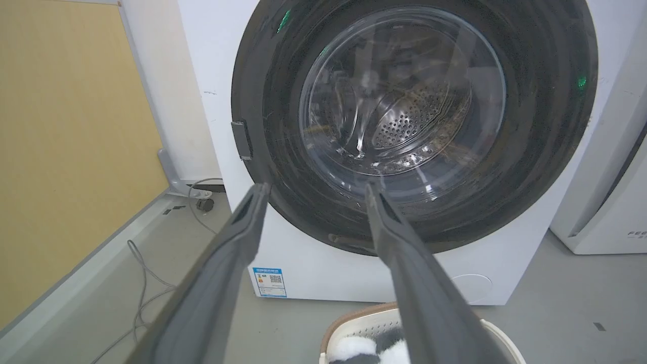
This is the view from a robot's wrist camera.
How much distance separates the camera from the door at (546, 167)? Round it.
34 cm, roughly.
Estimate depth: the yellow panel at (66, 127). Round it.
Its depth is about 65 cm.
How far is pixel (378, 156) away from the door at (546, 167)? Round it.
It comes to 24 cm.
Roughly how far is pixel (356, 277) from the yellow panel at (66, 127) in the actual scene? Round it.
I'd say 86 cm.
what is distance of pixel (378, 156) to the camera
Round it.
Roughly 45 cm.
Guess how far pixel (356, 277) is from the lens. Round it.
I'd say 54 cm.
